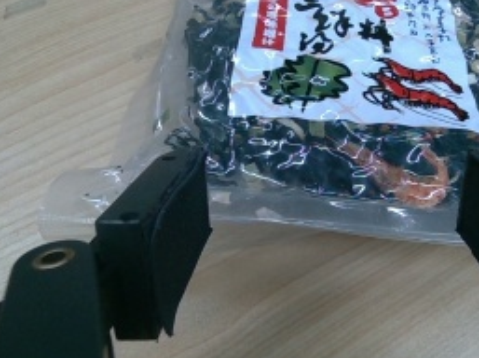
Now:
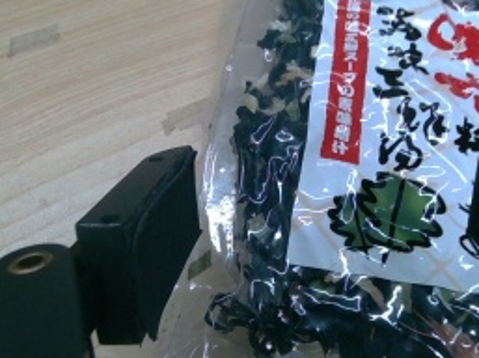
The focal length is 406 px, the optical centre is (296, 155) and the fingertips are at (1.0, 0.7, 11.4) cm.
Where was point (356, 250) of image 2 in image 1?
[282, 104]
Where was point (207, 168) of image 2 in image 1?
[165, 59]
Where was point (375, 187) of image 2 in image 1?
[296, 64]
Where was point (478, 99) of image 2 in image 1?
[378, 7]
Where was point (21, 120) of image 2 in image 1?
[17, 60]
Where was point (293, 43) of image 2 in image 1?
out of view
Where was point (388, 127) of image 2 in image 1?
[307, 28]
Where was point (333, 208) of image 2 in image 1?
[263, 78]
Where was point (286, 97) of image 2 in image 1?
[225, 12]
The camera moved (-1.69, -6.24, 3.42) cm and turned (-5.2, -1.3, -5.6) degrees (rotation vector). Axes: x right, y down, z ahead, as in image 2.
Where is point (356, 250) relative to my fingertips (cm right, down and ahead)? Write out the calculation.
Match in image 1: (282, 104)
Lens distortion: small
Without the rotation = (282, 104) rotated by (5.2, 1.3, 5.6) degrees = (298, 65)
Disparity in y = 65 − 250 = -185 px
Pixels from centre = 65 − 155 = -90 px
Depth = (focal length × move down − pixels from centre × move ahead) ÷ disparity = (406 × (-6.24) − (-90) × 3.42) ÷ (-185) = (-2533.44 − (-307.8)) ÷ (-185) = -2225.64 ÷ (-185) = 12.0 cm
Right of the camera = (x − centre x) × depth ÷ focal length = (356 − 296) × 12.0 ÷ 406 = 1.8 cm
Down from the camera = (y − centre y) × depth ÷ focal length = (250 − 155) × 12.0 ÷ 406 = 2.8 cm
Offset = (right, down, depth) − fingertips = (1.8, 2.8, 12.0) − (1.0, 0.7, 11.4) = (0.8, 2.1, 0.6) cm
Is that point where the fingertips would close? no
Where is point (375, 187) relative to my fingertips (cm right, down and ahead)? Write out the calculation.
Match in image 1: (296, 64)
Lens distortion: small
Without the rotation = (296, 64) rotated by (5.2, 1.3, 5.6) degrees = (316, 25)
Disparity in y = 25 − 187 = -162 px
Pixels from centre = 25 − 155 = -130 px
Depth = (focal length × move down − pixels from centre × move ahead) ÷ disparity = (406 × (-6.24) − (-130) × 3.42) ÷ (-162) = (-2533.44 − (-444.6)) ÷ (-162) = -2088.84 ÷ (-162) = 12.9 cm
Right of the camera = (x − centre x) × depth ÷ focal length = (375 − 296) × 12.9 ÷ 406 = 2.5 cm
Down from the camera = (y − centre y) × depth ÷ focal length = (187 − 155) × 12.9 ÷ 406 = 1.0 cm
Offset = (right, down, depth) − fingertips = (2.5, 1.0, 12.9) − (1.0, 0.7, 11.4) = (1.5, 0.3, 1.5) cm
Is that point where the fingertips would close? maybe
